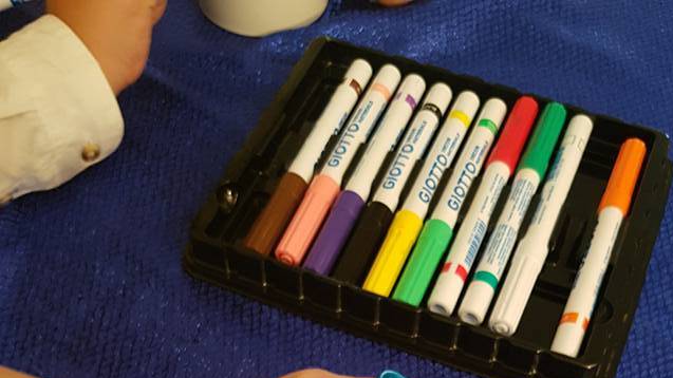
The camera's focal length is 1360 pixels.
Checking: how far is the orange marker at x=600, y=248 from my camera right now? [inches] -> About 26.3 in from the camera.
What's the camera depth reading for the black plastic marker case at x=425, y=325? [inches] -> Roughly 25.5 in.
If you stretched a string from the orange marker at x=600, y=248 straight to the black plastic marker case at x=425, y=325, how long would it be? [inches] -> I get 3.8 in.
